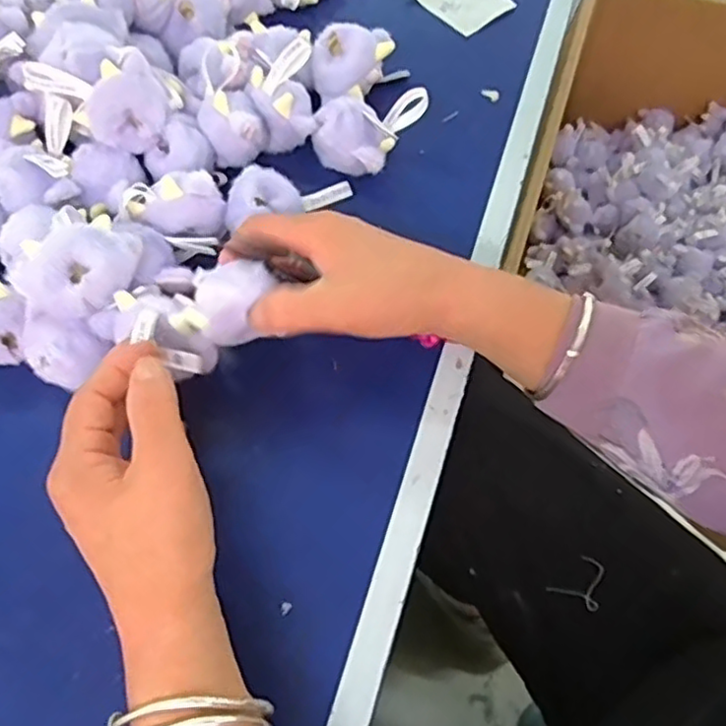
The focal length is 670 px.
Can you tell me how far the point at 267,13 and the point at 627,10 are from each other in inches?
26.95

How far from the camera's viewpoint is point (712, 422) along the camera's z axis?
13.71 inches

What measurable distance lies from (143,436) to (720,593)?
39.2 cm

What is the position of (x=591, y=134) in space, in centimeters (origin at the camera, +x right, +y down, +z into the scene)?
(39.0, -39.1, 113.7)

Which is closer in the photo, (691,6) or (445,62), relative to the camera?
(445,62)

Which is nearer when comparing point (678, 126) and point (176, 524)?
point (176, 524)

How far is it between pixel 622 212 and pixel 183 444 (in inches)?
36.08

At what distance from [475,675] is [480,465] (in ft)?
1.569

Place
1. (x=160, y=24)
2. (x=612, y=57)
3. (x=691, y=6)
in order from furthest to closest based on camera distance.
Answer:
(x=612, y=57) > (x=691, y=6) > (x=160, y=24)

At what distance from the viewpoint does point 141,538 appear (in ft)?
0.933

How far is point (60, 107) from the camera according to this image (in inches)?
17.63

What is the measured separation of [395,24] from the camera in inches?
22.14

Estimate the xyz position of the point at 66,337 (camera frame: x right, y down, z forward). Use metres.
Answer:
(-0.171, -0.015, 0.381)

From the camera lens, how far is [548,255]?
105.6 cm

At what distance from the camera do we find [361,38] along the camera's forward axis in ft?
1.630

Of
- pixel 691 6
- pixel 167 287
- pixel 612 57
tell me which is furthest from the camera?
pixel 612 57

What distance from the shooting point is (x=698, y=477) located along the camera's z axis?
0.364m

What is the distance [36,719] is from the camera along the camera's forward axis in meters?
0.326

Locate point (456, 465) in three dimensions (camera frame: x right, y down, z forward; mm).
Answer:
(63, 70, 457)

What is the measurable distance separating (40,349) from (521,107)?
0.387 metres

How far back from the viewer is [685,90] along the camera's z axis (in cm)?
107.9

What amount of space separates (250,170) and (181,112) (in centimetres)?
7.8

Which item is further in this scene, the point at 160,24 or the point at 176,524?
the point at 160,24
